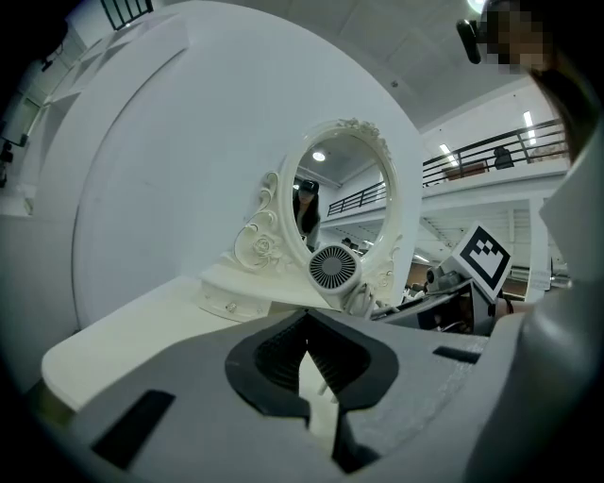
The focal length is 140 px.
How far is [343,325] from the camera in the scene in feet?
0.243

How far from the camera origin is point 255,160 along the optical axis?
425 mm

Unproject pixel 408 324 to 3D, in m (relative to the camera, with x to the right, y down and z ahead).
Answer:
(0.098, 0.079, 0.105)

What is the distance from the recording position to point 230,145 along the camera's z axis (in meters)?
0.401

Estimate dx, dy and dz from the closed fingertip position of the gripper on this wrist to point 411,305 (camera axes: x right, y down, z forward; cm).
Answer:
(14.4, 3.7, 5.2)

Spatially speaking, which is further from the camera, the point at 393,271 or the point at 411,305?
the point at 393,271

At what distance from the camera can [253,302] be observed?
0.305m

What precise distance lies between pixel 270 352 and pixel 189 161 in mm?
579

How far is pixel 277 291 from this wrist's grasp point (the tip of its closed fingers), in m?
0.279

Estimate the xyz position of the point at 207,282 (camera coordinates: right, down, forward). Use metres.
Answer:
(-0.212, 0.093, 0.273)

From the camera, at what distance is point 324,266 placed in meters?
0.174

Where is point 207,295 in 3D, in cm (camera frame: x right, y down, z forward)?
(-22.0, 12.6, 27.8)

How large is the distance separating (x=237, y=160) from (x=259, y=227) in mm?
241

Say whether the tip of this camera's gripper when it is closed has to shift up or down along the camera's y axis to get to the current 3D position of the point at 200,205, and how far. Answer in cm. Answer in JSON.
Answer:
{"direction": "up", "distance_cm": 16.6}

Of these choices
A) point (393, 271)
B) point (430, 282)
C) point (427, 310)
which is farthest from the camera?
point (393, 271)

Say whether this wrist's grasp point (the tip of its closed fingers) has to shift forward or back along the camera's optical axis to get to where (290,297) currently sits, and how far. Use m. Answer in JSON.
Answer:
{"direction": "forward", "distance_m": 0.234}

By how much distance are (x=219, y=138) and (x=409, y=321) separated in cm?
64.7

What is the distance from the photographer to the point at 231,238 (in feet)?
1.372

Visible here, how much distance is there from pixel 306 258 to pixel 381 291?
38.5 centimetres

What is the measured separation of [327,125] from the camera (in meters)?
0.469

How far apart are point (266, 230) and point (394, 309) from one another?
377mm

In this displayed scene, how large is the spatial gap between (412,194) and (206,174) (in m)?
0.960

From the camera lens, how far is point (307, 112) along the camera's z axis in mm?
456

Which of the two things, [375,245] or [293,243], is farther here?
[375,245]

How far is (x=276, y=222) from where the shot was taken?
1.408 feet

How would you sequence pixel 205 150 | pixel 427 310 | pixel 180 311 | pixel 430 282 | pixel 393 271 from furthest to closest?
1. pixel 393 271
2. pixel 205 150
3. pixel 180 311
4. pixel 430 282
5. pixel 427 310

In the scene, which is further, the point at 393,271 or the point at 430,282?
the point at 393,271
